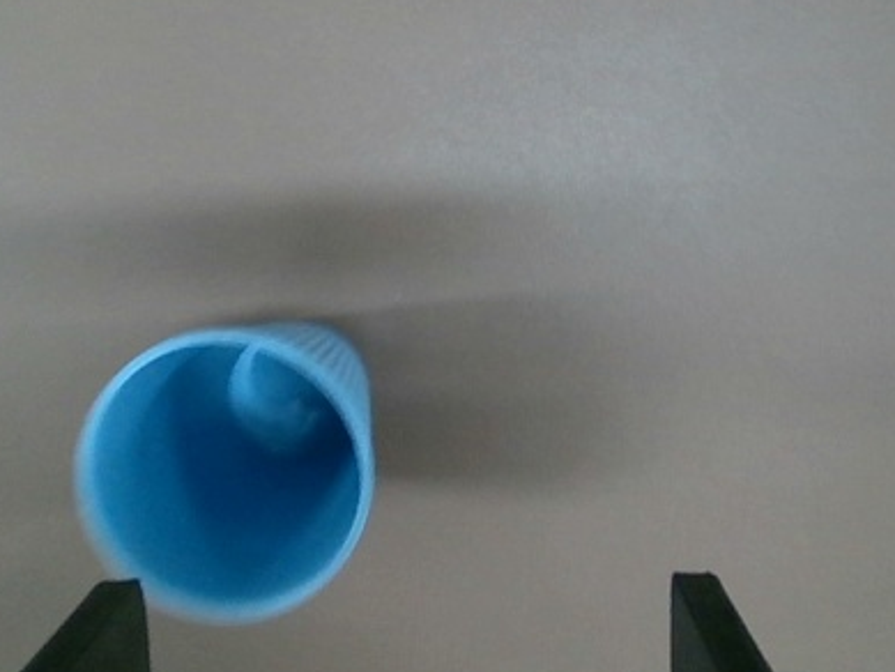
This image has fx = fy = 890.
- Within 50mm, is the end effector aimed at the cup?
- No.
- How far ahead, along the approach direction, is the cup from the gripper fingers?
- About 154mm.
